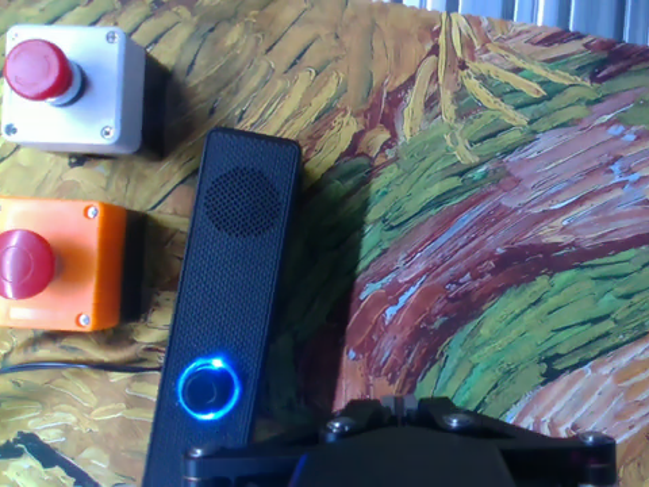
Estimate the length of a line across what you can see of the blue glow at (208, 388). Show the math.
Real size ≈ 3.6 cm
Opposite edges: (187, 367), (230, 410)
Apparent size = √((230 − 187)² + (410 − 367)²) = 61 px
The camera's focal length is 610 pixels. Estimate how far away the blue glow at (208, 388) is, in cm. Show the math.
Distance from the camera = focal length × real size ÷ apparent size = 610 × 3.6 ÷ 61 = 36.0 cm
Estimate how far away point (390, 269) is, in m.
0.423
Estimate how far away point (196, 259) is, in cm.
36.7
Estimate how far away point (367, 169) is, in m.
0.427
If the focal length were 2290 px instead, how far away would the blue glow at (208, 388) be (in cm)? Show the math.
Distance from the camera = focal length × real size ÷ apparent size = 2290 × 3.6 ÷ 61 = 135.1 cm
